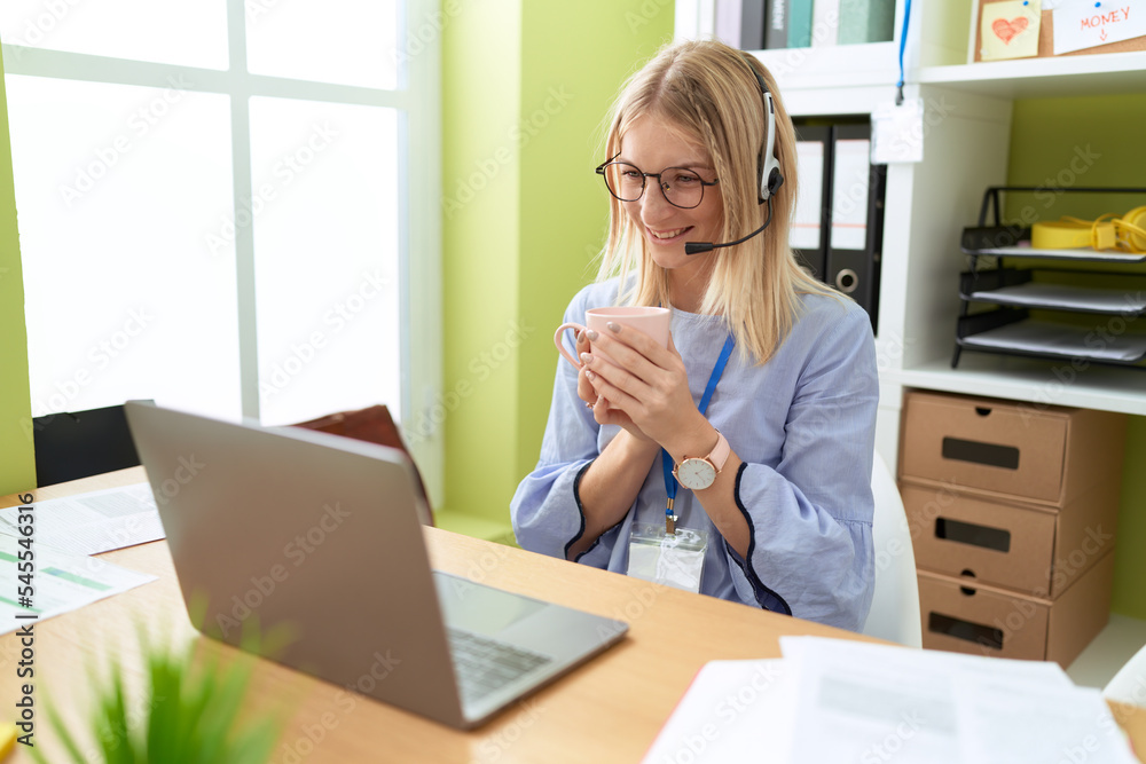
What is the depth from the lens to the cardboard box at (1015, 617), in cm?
186.2
